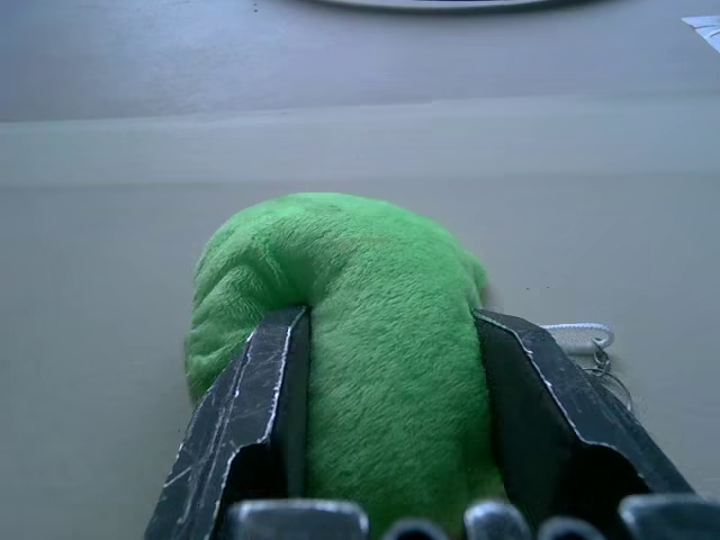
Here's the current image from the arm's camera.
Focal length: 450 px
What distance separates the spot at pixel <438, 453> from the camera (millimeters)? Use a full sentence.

The camera sees the spot at pixel <438, 453> at a depth of 73 mm.

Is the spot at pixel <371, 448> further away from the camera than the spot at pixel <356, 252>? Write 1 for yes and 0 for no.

0

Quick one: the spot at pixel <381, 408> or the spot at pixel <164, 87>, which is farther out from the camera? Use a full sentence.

As for the spot at pixel <164, 87> and the spot at pixel <381, 408>, the farther away is the spot at pixel <164, 87>.

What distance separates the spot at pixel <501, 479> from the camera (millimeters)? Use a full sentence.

From the lens, the spot at pixel <501, 479> is about 77 mm away.

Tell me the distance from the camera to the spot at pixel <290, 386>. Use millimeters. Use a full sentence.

Measured from the camera, the spot at pixel <290, 386> is 68 mm away.

